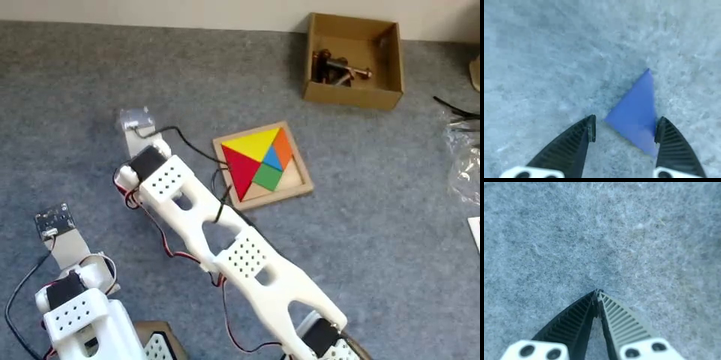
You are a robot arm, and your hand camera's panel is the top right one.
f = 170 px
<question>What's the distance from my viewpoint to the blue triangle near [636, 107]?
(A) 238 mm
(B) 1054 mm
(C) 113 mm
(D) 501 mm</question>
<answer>C</answer>
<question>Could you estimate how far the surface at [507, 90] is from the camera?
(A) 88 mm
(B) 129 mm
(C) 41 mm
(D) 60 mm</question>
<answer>B</answer>
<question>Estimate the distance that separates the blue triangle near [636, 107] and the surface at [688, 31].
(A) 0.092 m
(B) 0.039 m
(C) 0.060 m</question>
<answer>C</answer>
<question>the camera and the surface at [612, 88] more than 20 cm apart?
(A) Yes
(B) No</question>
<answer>B</answer>
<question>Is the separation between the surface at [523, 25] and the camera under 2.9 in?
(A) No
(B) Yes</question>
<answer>A</answer>
